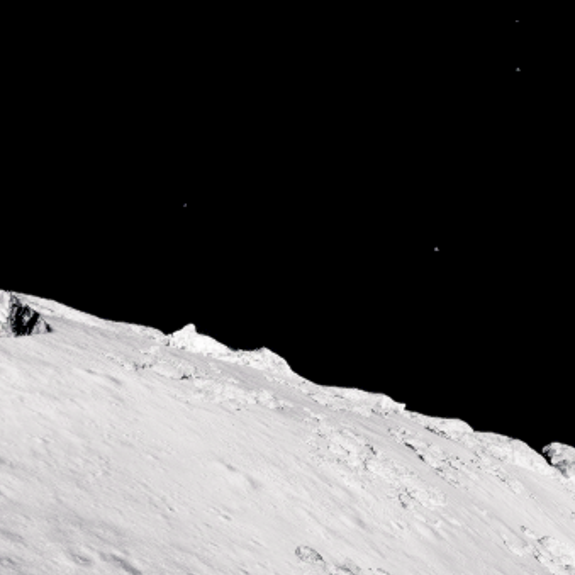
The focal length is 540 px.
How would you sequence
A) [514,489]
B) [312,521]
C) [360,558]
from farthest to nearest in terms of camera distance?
[514,489] > [312,521] > [360,558]

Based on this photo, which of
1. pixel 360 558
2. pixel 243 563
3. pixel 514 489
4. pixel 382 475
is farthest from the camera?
pixel 514 489

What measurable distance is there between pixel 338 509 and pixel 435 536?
5127 millimetres

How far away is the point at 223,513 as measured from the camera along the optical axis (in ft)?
55.8

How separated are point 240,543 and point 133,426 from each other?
7.60 metres

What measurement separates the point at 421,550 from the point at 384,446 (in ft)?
39.0

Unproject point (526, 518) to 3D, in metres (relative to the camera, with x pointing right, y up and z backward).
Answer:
(16.98, -16.47, -34.55)

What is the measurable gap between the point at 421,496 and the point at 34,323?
2088cm

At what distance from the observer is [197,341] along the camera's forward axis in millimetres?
43682

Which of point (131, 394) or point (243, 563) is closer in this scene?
point (243, 563)

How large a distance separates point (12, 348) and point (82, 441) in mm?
8717

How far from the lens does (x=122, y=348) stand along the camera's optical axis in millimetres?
31823

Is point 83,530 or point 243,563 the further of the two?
point 243,563

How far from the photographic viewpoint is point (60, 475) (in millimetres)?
15512

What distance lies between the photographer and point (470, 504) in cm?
2895

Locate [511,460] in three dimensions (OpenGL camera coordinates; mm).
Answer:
(25957, -20250, -57691)

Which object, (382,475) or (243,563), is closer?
(243,563)

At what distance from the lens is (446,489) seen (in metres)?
29.5

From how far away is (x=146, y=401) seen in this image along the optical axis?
2448 cm

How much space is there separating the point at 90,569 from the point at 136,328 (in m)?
31.6

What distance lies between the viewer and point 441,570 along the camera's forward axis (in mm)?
19379

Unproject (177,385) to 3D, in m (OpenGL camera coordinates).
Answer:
(-5.51, -5.35, -28.18)

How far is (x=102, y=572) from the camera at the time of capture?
11.6 meters
